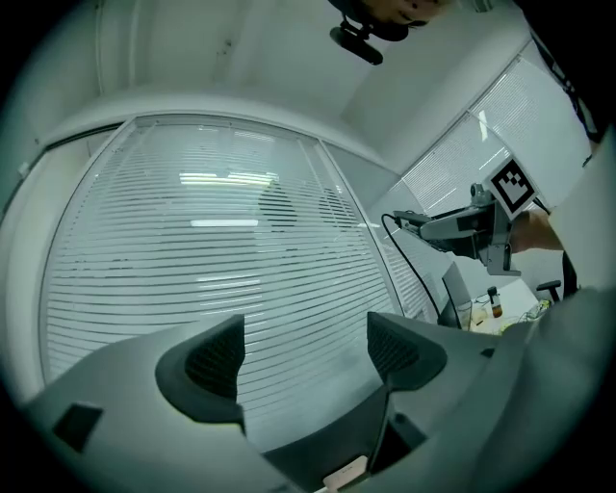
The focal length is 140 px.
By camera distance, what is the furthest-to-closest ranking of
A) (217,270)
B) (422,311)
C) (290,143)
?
(290,143)
(422,311)
(217,270)

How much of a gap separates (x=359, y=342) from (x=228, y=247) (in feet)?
1.73

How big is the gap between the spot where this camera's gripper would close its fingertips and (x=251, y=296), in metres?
0.32

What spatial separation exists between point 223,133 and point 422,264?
158.3 cm

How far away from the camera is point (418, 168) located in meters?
1.55

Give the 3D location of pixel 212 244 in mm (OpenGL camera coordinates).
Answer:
(-287, 6, -388)

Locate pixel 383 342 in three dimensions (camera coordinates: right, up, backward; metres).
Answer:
(0.040, -0.051, -0.064)

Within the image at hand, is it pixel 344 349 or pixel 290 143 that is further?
pixel 290 143

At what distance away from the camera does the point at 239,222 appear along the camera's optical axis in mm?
464

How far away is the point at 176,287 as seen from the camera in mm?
290

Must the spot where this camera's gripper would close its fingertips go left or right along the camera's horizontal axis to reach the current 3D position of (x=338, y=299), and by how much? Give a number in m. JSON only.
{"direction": "right", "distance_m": 0.095}

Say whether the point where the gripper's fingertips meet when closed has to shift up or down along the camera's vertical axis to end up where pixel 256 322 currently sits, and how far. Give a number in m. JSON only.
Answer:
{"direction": "down", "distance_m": 0.146}

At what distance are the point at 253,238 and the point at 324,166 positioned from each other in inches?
30.25

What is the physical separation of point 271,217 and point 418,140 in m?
2.18

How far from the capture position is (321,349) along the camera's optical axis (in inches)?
14.72

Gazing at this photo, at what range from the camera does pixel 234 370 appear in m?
0.06

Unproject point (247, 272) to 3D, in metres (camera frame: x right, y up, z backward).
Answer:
(-0.175, -0.075, -0.398)

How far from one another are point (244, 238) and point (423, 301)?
0.97 m

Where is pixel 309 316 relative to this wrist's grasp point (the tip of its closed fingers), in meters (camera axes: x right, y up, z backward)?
(-0.005, -0.158, -0.302)

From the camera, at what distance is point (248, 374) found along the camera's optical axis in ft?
0.88

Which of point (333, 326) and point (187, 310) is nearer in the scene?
point (187, 310)

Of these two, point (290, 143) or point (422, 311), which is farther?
point (290, 143)

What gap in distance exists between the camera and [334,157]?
1.06 metres

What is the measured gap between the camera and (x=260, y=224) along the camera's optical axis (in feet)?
1.63

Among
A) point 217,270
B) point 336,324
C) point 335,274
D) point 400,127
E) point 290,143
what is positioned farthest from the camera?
point 400,127

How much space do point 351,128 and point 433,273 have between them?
5.905 ft

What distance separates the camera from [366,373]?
378 mm
